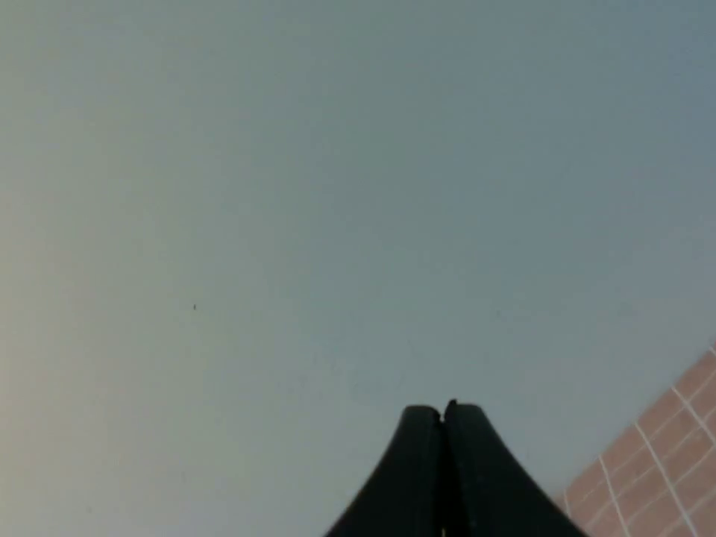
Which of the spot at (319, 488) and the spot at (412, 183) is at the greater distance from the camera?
the spot at (319, 488)

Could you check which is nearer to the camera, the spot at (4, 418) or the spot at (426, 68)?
the spot at (426, 68)

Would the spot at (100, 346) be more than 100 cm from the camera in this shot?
no

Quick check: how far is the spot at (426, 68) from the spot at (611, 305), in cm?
26.1 cm

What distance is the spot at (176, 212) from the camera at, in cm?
61.2 cm

